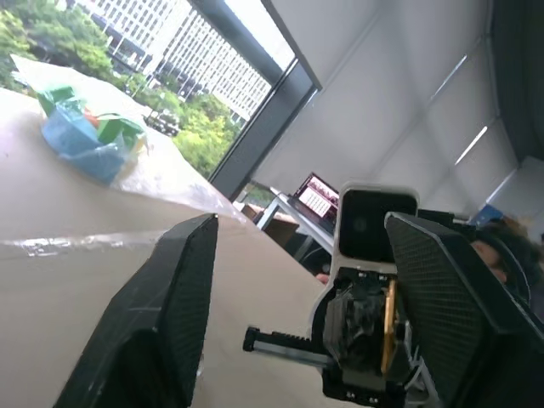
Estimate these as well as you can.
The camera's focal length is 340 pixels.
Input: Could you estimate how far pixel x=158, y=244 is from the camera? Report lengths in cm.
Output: Pixel x=158, y=244 sits about 8.0 cm away.
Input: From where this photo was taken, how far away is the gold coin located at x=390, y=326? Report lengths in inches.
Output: Looks like 4.2 in.
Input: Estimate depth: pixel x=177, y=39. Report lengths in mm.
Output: Roughly 1549 mm from the viewpoint.
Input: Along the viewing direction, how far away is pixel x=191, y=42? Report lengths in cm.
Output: About 157.0 cm.
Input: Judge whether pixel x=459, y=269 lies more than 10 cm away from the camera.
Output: Nope.
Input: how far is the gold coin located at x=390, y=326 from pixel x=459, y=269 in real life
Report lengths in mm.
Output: Roughly 46 mm in a straight line.
